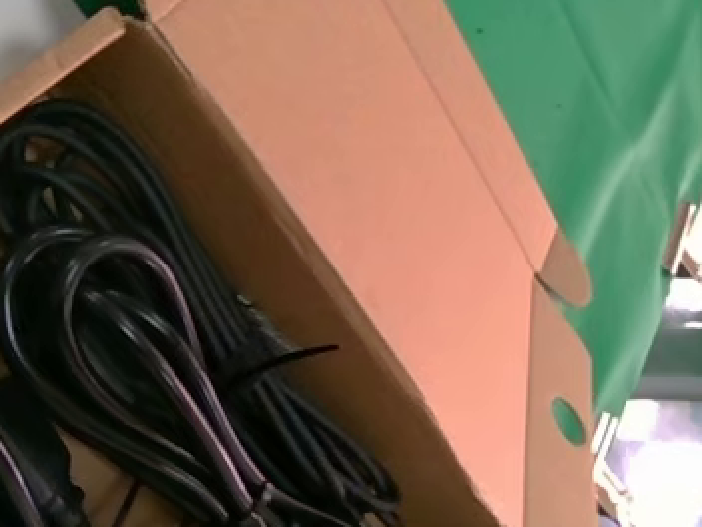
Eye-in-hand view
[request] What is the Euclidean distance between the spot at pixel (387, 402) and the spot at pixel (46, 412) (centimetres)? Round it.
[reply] Best guess: 11 centimetres.
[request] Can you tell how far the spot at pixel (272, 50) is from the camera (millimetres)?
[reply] Looks like 257 millimetres.
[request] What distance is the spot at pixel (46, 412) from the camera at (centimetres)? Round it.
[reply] Somewhere near 21 centimetres.
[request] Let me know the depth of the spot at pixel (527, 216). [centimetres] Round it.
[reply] Depth: 44 centimetres.
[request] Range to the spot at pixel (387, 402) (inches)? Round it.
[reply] I'd say 10 inches.
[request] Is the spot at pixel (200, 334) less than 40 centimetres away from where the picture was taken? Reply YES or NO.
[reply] YES.
